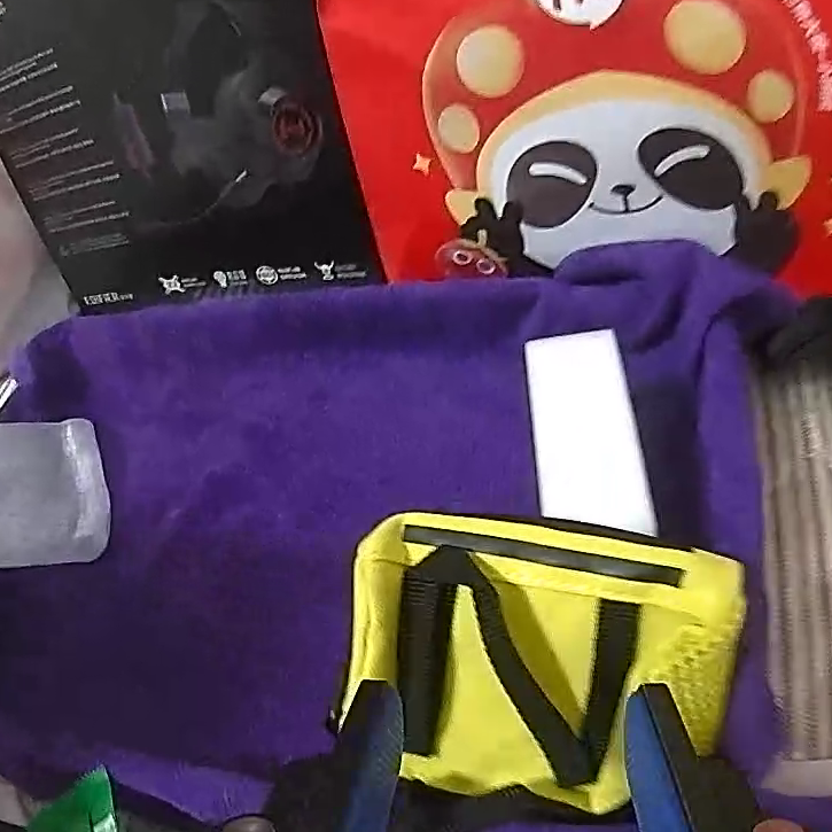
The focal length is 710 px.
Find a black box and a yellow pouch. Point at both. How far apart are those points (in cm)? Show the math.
Black box: pixel (144, 60), depth: about 23.4 cm
Yellow pouch: pixel (513, 635), depth: about 18.3 cm
Offset in the image plane: about 28.9 cm
Depth offset = 23.4 - 18.3 = 5.1 cm
Total distance = sqrt(offset in the image plane^2 + depth offset^2) = sqrt(28.9^2 + 5.1^2) = 29.3 cm
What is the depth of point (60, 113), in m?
0.253
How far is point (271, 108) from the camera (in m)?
0.257
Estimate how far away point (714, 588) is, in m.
0.170
